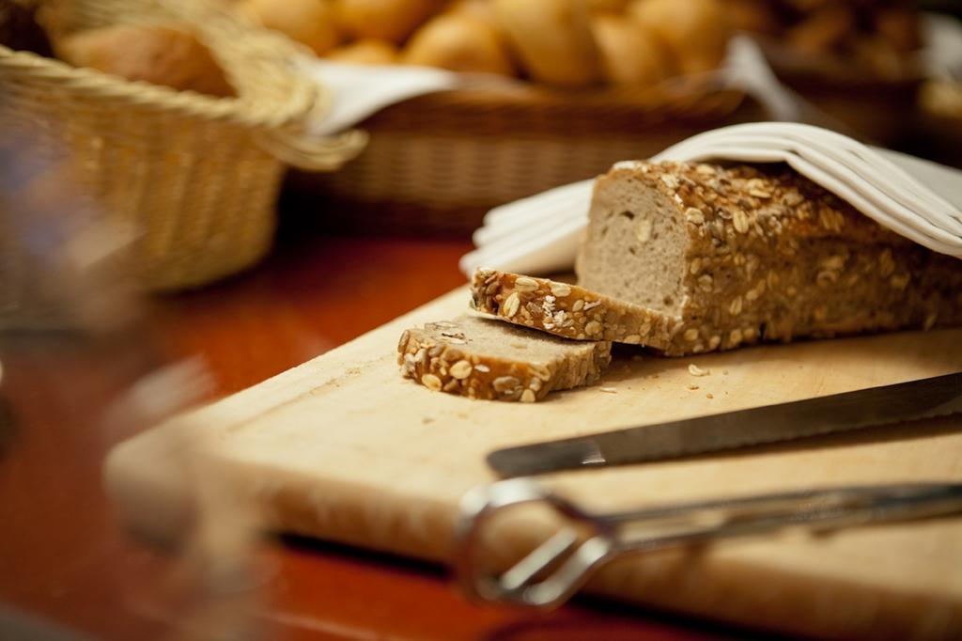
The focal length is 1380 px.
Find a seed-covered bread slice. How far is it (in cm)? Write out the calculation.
Location: (497, 360)
Opposite edges: (397, 354), (607, 366)
Span in the image = √((607 - 397)² + (366 - 354)²) = 210 px
Actual span ≈ 9.0 cm
Distance = focal length · actual span / span in the image = 1380 · 9.0 / 210 = 59.1 cm
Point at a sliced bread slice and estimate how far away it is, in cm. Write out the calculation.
Location: (571, 311)
Opposite edges: (472, 288), (677, 334)
Span in the image = √((677 - 472)² + (334 - 288)²) = 210 px
Actual span ≈ 9.5 cm
Distance = focal length · actual span / span in the image = 1380 · 9.5 / 210 = 62.4 cm
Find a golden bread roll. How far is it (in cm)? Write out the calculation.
Location: (147, 55)
Opposite edges: (54, 42), (224, 73)
Span in the image = √((224 - 54)² + (73 - 42)²) = 173 px
Actual span ≈ 9.4 cm
Distance = focal length · actual span / span in the image = 1380 · 9.4 / 173 = 75.0 cm
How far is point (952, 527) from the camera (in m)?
0.498
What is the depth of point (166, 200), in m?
0.744
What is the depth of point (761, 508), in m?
0.496
